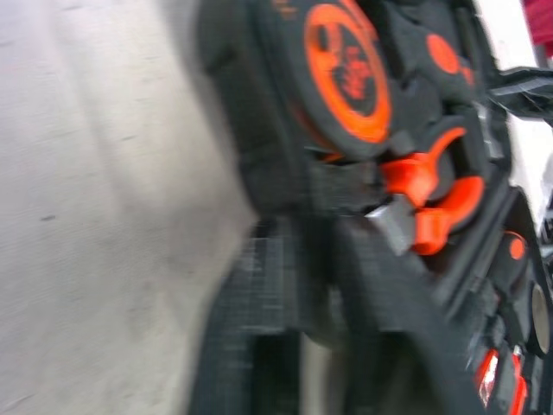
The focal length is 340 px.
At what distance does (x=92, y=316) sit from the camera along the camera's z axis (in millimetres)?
81

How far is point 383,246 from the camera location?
7.4cm

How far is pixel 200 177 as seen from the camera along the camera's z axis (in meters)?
0.103

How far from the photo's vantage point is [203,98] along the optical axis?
106 millimetres

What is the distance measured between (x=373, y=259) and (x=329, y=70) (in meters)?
0.061

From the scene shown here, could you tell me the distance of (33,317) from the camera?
0.240ft

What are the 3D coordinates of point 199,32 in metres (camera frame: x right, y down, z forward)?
(-0.023, -0.053, 0.103)

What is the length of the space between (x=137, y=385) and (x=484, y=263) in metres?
0.154

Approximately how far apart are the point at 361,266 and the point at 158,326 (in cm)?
5.7

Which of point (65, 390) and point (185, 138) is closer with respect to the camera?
point (65, 390)

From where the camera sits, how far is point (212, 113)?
0.355 feet

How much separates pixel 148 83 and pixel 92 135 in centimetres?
2.2

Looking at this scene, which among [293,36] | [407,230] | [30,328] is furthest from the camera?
[407,230]

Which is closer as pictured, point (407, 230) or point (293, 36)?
point (293, 36)

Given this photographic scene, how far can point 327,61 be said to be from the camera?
0.101m

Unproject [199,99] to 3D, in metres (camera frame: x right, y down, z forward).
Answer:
(-0.024, -0.033, 0.105)

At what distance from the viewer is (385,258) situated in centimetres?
7.1

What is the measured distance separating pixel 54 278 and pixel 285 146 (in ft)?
0.211

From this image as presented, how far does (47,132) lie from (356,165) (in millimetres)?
85

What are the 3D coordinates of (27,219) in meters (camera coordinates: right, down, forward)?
(-0.054, 0.003, 0.073)

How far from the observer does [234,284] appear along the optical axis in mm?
68

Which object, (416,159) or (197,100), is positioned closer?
(197,100)

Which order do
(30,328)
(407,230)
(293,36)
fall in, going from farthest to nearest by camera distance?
(407,230), (293,36), (30,328)
